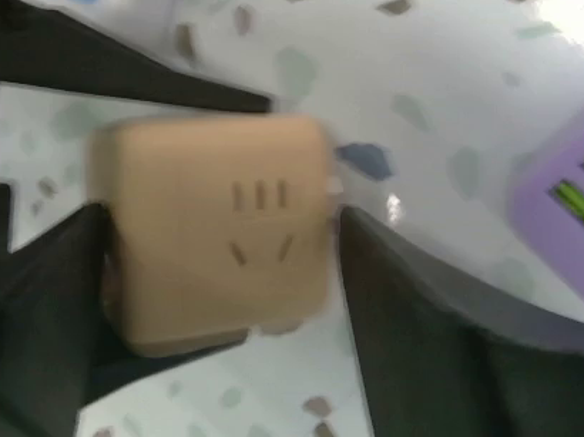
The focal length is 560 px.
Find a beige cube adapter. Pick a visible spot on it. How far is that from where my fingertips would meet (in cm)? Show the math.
Where the fingertips would meet: at (223, 217), depth ~ 14.9 cm
Beige cube adapter: at (220, 205), depth ~ 13.5 cm
Ahead = object depth - fingertip depth = 13.5 - 14.9 = -1.4 cm
Right of the fingertips ~ -0.1 cm
Down from the fingertips ~ -0.4 cm
Straight-line distance = sqrt(ahead**2 + right**2 + down**2) = sqrt((-1.4)**2 + (-0.1)**2 + (-0.4)**2) = 1.5 cm
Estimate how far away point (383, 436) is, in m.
0.106
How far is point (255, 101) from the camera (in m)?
0.160
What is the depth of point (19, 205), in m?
0.260
